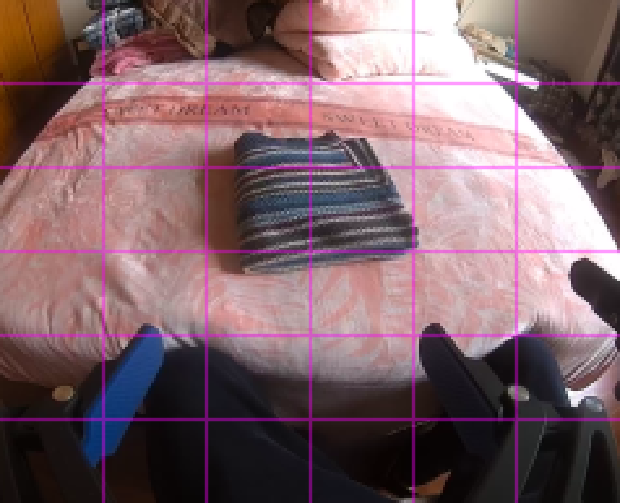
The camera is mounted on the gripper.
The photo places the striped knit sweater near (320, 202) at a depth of 18 inches.
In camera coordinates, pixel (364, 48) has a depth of 32 inches.
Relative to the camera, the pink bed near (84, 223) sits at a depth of 18 inches.
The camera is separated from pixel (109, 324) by 14 inches.
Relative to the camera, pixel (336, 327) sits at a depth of 16 inches.
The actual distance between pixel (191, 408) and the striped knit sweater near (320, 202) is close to 13 inches.
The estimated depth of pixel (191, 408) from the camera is 11 inches.
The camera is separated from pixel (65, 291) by 15 inches.
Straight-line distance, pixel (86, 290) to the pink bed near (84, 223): 6 inches.
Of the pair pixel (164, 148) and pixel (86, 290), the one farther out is pixel (164, 148).
